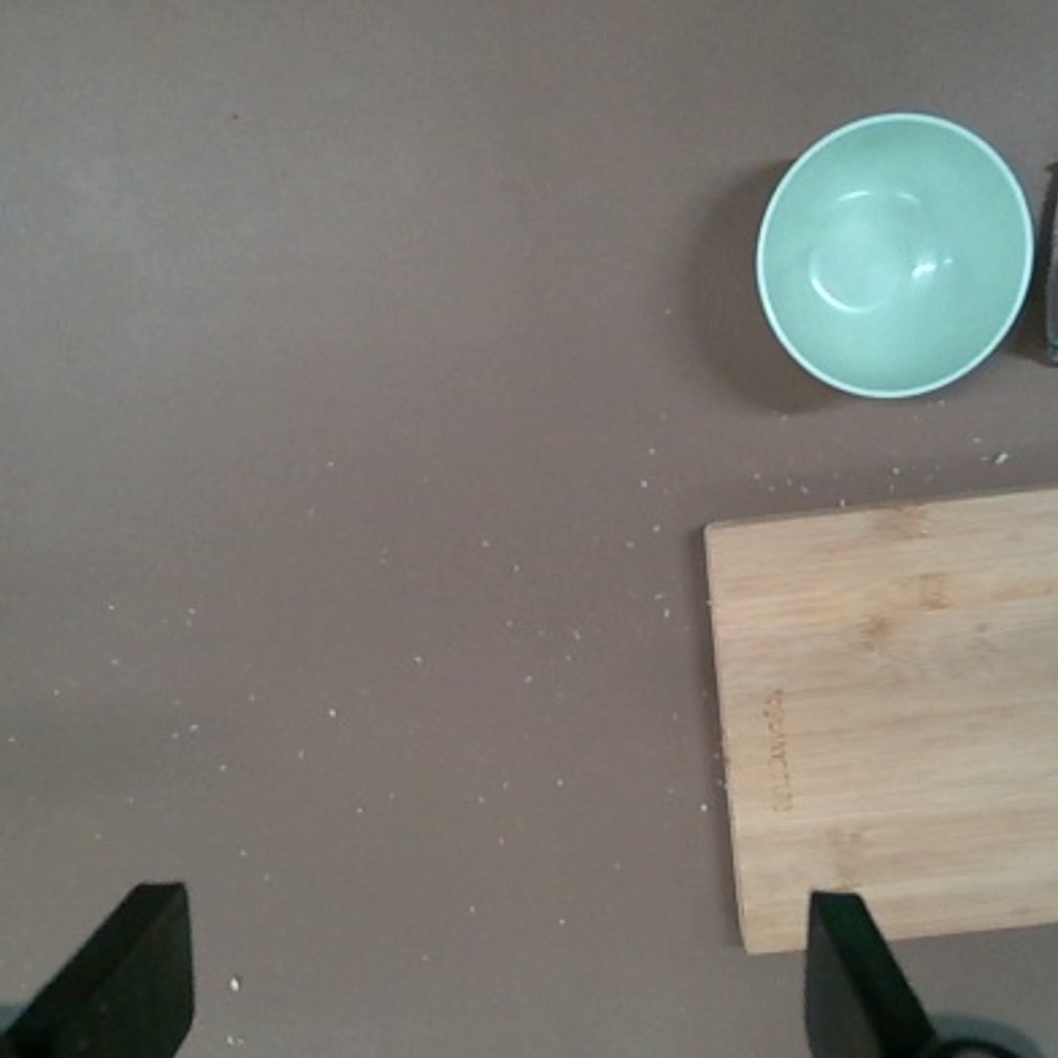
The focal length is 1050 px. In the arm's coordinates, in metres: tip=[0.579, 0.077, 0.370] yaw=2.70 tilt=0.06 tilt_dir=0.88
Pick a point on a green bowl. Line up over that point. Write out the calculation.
Green bowl: at (899, 231)
Where the gripper would land: (560, 523)
Error right in the image ≈ 0.160 m
Error up in the image ≈ 0.139 m
Image right, in the arm's axes = (cos(yaw), sin(yaw)) = (cos(2.70), sin(2.70)) = (-0.904, 0.427)
Image up, in the arm's axes = (-sin(yaw), cos(yaw)) = (-0.427, -0.904)
Move = error right * image right + error up * image up = 0.160 * (-0.904, 0.427) + 0.139 * (-0.427, -0.904) = (-0.204, -0.057) m
Target = tip + move = (0.579, 0.077) + (-0.204, -0.057) = (0.375, 0.020) m
Length of the move = sqrt((-0.204)^2 + (-0.057)^2) = 0.212 m
Lined up before the move (within 0.02 m)? 0.212 >= 0.02, so no
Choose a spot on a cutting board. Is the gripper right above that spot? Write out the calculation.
Cutting board: at (953, 731)
Where the gripper would land: (560, 523)
Error right in the image ≈ 0.200 m
Error up in the image ≈ -0.109 m
Image right, in the arm's axes = (cos(yaw), sin(yaw)) = (cos(2.70), sin(2.70)) = (-0.904, 0.427)
Image up, in the arm's axes = (-sin(yaw), cos(yaw)) = (-0.427, -0.904)
Move = error right * image right + error up * image up = 0.200 * (-0.904, 0.427) + (-0.109) * (-0.427, -0.904) = (-0.134, 0.184) m
Target = tip + move = (0.579, 0.077) + (-0.134, 0.184) = (0.445, 0.261) m
Length of the move = sqrt((-0.134)^2 + 0.184^2) = 0.228 m
Lined up (within 0.02 m)? 0.228 >= 0.02, so no
